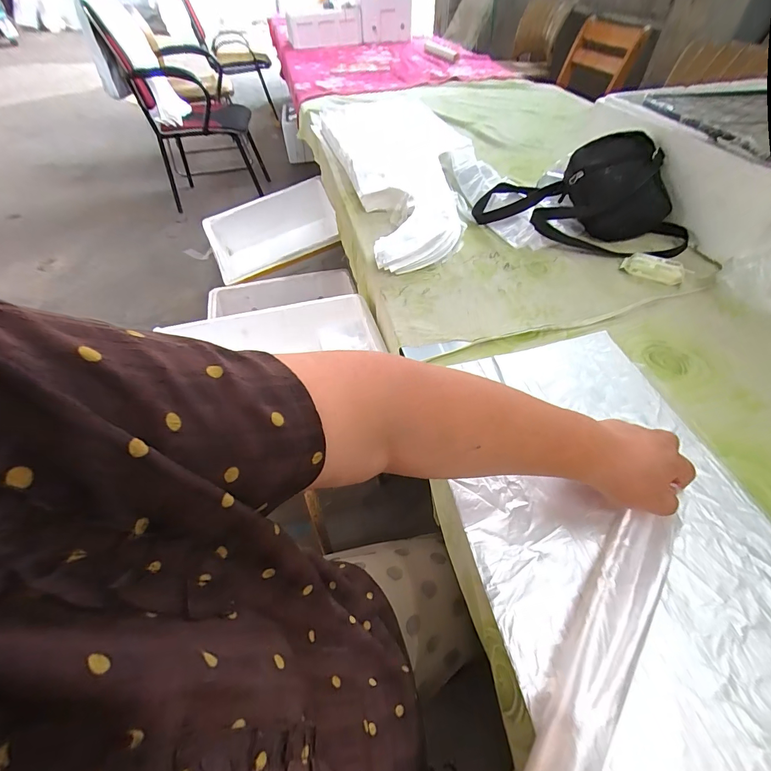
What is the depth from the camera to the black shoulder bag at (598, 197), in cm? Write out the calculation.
Edges: (475, 221), (684, 227)
Real size parallel to the image plane ~ 39.4 cm
Size in pixels = sqrt((684 - 475)**2 + (227 - 221)**2) = 209 px
Focal length ~ 380 px
Distance from the camera = focal length * real size / size in pixels = 380 * 39.4 / 209 = 71.6 cm
